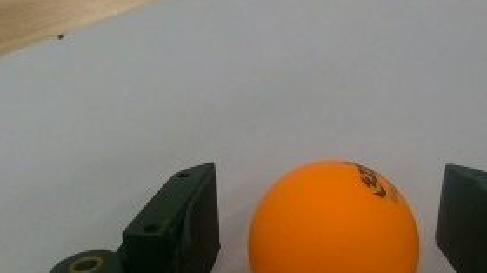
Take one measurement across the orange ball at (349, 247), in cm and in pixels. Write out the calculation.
Physical size ≈ 3.8 cm
Edges: (249, 247), (418, 247)
Size in pixels = 418 − 249 = 169 px
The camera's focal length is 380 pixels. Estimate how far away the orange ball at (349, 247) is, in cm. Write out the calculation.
Distance = focal length × physical size ÷ size in pixels = 380 × 3.8 ÷ 169 = 8.5 cm
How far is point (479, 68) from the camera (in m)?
0.161
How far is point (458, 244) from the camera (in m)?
0.088
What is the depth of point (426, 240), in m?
0.116
